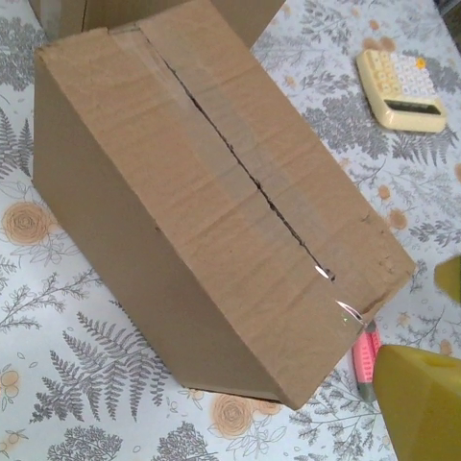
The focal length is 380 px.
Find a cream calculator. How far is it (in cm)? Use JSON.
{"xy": [402, 88], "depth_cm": 53.1}
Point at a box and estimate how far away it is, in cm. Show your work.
Location: (230, 192)
Opposite edges: (72, 35), (333, 367)
Size in pixels = √((333 - 72)² + (367 - 35)²) = 422 px
Physical size ≈ 23.0 cm
Depth = focal length × physical size / size in pixels = 380 × 23.0 / 422 = 20.7 cm
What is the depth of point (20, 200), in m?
0.337
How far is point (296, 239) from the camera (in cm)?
21.6
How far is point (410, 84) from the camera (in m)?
0.541
